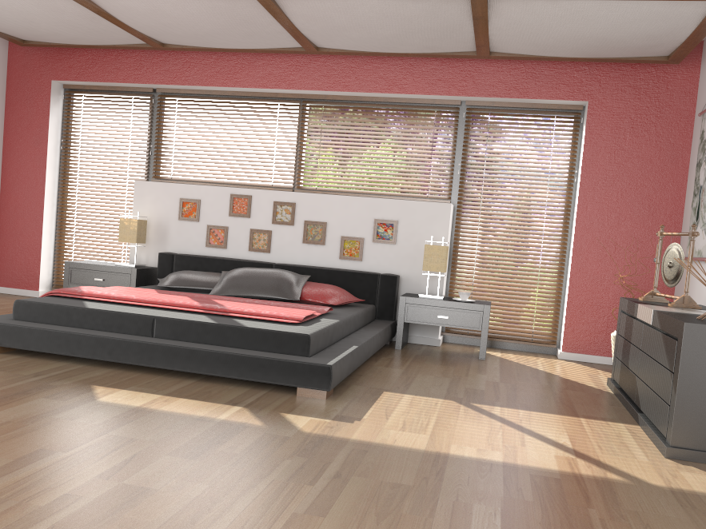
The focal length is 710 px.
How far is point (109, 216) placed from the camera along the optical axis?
687 centimetres

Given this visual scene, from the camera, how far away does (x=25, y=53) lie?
22.3 feet

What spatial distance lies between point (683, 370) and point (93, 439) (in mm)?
2500

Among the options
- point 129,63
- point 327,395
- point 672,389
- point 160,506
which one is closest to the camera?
point 160,506

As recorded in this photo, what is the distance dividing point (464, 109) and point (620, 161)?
1352 millimetres

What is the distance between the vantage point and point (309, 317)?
4.37 metres

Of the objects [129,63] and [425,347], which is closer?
[425,347]

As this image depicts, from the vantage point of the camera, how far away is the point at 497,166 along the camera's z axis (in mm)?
6174

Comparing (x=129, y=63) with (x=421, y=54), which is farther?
(x=129, y=63)

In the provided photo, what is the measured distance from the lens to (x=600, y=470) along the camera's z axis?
2.89 metres

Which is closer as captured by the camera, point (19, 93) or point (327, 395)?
point (327, 395)

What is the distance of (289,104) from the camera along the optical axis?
21.3 feet

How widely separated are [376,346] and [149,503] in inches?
116

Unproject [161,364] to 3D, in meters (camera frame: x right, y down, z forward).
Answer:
(-1.05, 0.55, 3.83)

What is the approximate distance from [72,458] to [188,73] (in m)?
4.73

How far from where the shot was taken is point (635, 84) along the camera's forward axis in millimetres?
5721

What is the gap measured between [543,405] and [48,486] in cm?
274

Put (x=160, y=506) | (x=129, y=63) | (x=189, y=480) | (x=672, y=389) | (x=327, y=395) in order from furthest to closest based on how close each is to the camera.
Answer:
(x=129, y=63) > (x=327, y=395) > (x=672, y=389) > (x=189, y=480) > (x=160, y=506)

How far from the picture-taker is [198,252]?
638 cm

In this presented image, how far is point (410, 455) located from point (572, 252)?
3.49 metres

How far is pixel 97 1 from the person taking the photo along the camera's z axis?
5093 mm

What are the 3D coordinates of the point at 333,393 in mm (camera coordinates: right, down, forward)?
(-109, 701, 3830)

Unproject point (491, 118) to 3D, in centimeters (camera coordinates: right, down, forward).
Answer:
(118, -124, 612)
